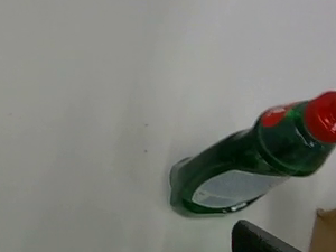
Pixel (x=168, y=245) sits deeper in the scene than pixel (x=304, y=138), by 13 centimetres.
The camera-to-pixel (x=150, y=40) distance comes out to 50 centimetres.
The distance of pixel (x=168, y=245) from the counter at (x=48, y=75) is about 21 centimetres.
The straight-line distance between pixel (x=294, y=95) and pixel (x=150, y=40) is 17 centimetres.
